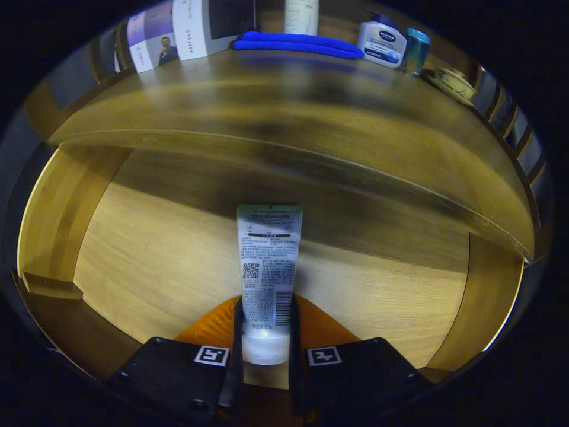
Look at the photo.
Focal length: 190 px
Q1. Which is nearest the camera out of the spot at pixel (418, 295) and the spot at pixel (155, 181)?
[A] the spot at pixel (155, 181)
[B] the spot at pixel (418, 295)
A1. B

Q2. Compute the depth of the spot at pixel (363, 268) in camera coordinates.
[A] 310 millimeters
[B] 594 millimeters
[C] 162 millimeters
A2. C

Q3. Say the depth of the spot at pixel (156, 159).
[A] 203 millimeters
[B] 411 millimeters
A3. A

Q4. Find out if the spot at pixel (208, 229) is farther than 300 millimeters from the camera
[A] Yes
[B] No
A4. B

Q5. Now find how far the spot at pixel (207, 165) is from the spot at pixel (156, 159).
[A] 79 millimeters
[B] 42 millimeters
A5. A

Q6. Please give distance of the spot at pixel (363, 268) from the spot at pixel (201, 198).
[A] 417 millimeters
[B] 176 millimeters
[C] 643 millimeters
[D] 271 millimeters
A6. B

Q7. Between the spot at pixel (208, 229) and the spot at pixel (418, 295), what's the distance?
[A] 228 millimeters
[B] 127 millimeters
A7. A

